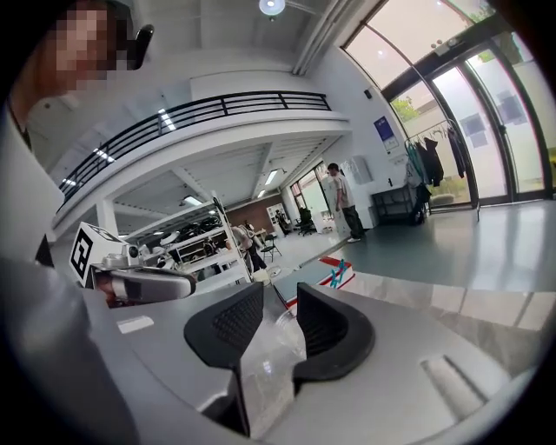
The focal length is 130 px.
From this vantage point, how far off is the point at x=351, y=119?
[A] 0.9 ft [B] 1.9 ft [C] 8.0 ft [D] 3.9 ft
C
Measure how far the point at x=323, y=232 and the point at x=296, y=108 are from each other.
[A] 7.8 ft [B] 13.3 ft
B
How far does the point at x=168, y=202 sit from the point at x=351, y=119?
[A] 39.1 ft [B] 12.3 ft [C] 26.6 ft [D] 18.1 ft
D
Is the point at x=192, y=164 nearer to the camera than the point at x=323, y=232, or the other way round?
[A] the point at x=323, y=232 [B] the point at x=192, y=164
B
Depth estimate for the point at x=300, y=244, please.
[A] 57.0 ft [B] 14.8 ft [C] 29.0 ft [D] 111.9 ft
B
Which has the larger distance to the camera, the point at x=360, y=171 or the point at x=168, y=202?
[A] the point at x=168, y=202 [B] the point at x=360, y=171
A
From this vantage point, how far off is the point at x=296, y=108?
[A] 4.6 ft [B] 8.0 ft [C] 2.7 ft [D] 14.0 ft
B
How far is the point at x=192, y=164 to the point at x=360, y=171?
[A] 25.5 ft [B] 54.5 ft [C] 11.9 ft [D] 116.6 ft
C
